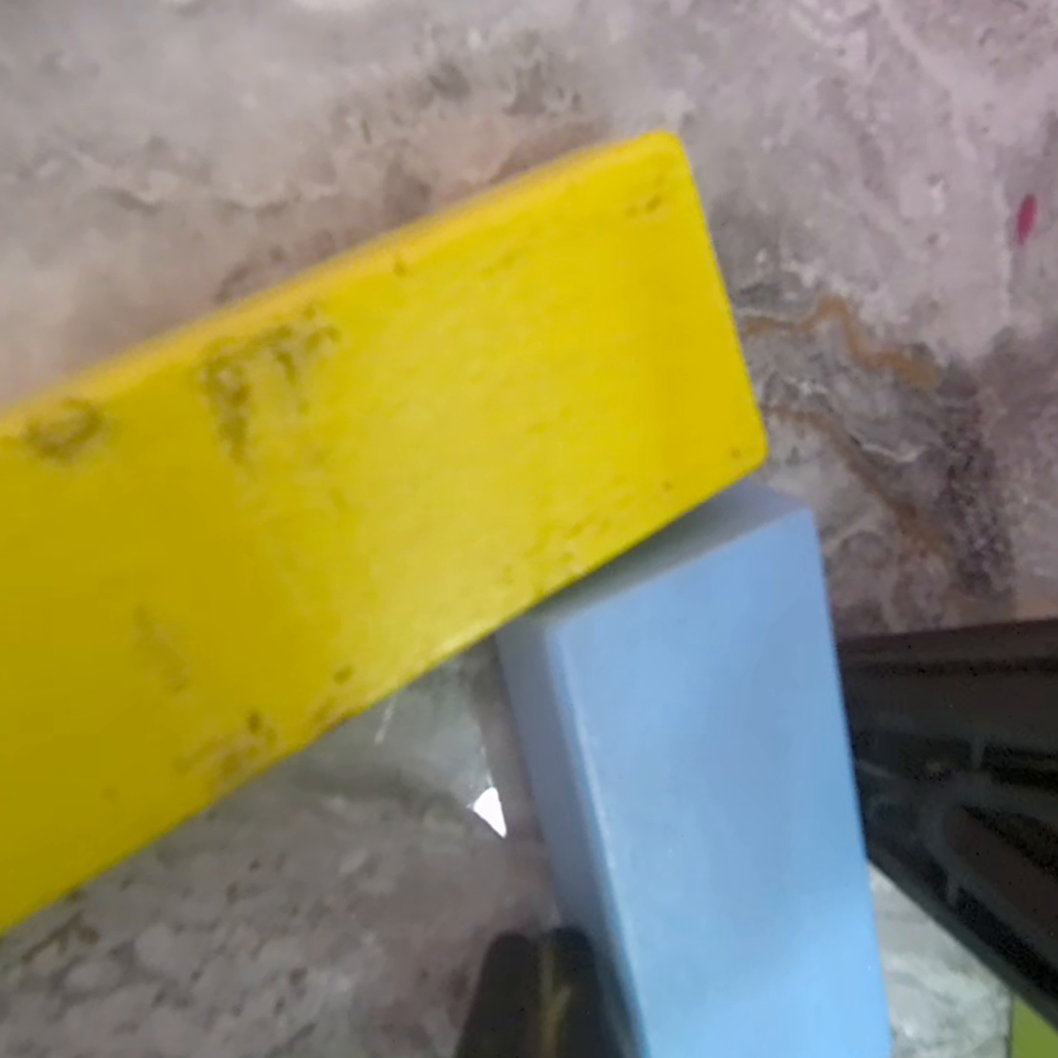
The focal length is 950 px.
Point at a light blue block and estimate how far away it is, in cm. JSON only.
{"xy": [667, 672], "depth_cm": 8.2}
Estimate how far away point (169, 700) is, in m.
0.065
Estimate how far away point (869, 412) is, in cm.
10.7
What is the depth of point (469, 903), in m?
0.094
